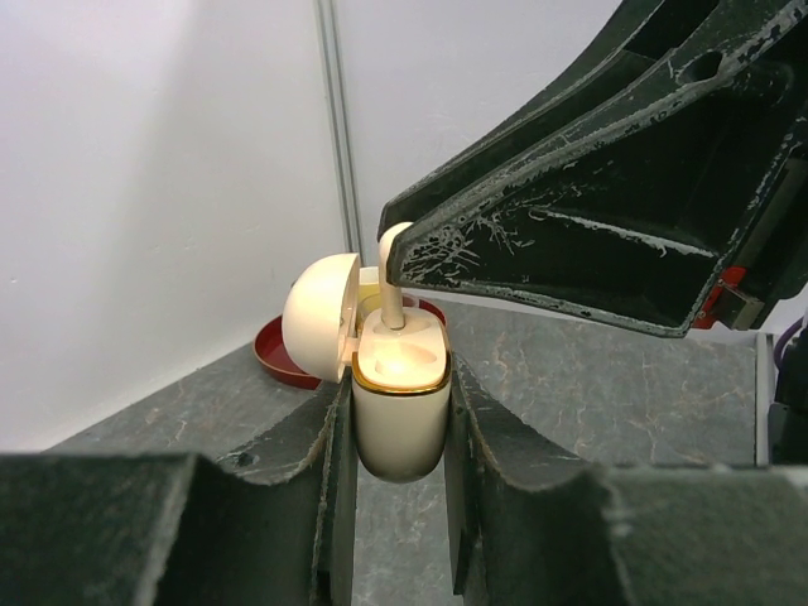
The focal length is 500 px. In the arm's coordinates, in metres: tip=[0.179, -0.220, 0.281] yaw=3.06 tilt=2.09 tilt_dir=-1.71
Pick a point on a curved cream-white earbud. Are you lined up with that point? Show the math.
Curved cream-white earbud: pixel (393, 297)
Where the gripper would land if lowered straight down: (405, 367)
Gap right in the image ≈ 0.000 m
Gap up in the image ≈ -0.013 m (measured parallel to the ground, though from here the point appears above the landing spot)
Image right, in the arm's axes = (cos(yaw), sin(yaw)) = (cos(3.06), sin(3.06)) = (-0.997, 0.082)
Image up, in the arm's axes = (-sin(yaw), cos(yaw)) = (-0.082, -0.997)
Move = gap right · image right + gap up · image up = 0.000 · (-0.997, 0.082) + (-0.013) · (-0.082, -0.997) = (0.001, 0.013) m
New position = tip + move = (0.179, -0.220) + (0.001, 0.013) = (0.180, -0.207) m
Distance to move = √(0.001² + 0.013²) = 0.013 m
Lined up (within 0.02 m)? 0.013 < 0.02, so yes
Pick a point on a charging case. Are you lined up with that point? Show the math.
Charging case: pixel (402, 404)
Where the gripper would land if lowered straight down: (405, 367)
Gap right in the image ≈ 0.001 m
Gap up in the image ≈ -0.036 m
Image right, in the arm's axes = (cos(yaw), sin(yaw)) = (cos(3.06), sin(3.06)) = (-0.997, 0.082)
Image up, in the arm's axes = (-sin(yaw), cos(yaw)) = (-0.082, -0.997)
Move = gap right · image right + gap up · image up = 0.001 · (-0.997, 0.082) + (-0.036) · (-0.082, -0.997) = (0.002, 0.036) m
New position = tip + move = (0.179, -0.220) + (0.002, 0.036) = (0.181, -0.184) m
Distance to move = √(0.002² + 0.036²) = 0.036 m
Lined up (within 0.02 m)? 0.036 ≥ 0.02, so no
